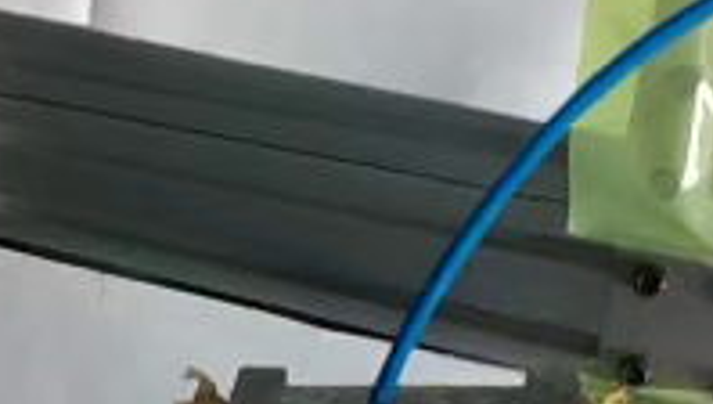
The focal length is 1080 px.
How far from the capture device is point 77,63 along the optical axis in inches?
16.76

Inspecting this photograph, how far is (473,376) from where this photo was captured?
1.179ft

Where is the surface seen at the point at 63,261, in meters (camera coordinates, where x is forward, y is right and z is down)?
(0.442, -0.119, 0.024)

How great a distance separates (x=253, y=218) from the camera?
39.9cm

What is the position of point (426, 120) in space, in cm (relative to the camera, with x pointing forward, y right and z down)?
(36.2, 2.3, -2.7)

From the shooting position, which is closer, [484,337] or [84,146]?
[484,337]

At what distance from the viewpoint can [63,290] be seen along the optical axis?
1.443 ft

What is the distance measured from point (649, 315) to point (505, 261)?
0.167 ft

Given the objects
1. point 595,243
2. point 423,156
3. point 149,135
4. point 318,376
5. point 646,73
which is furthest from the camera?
point 149,135

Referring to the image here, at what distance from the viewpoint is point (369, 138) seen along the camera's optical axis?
373mm

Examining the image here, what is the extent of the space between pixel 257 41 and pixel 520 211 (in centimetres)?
10.8

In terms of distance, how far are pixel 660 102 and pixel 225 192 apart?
6.50 inches

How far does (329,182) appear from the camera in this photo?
0.38 metres

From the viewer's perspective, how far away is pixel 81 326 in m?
0.44

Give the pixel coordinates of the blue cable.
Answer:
(556, 120)

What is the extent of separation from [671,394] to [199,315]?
177 millimetres

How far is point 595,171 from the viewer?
0.33 meters

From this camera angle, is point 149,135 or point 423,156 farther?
point 149,135
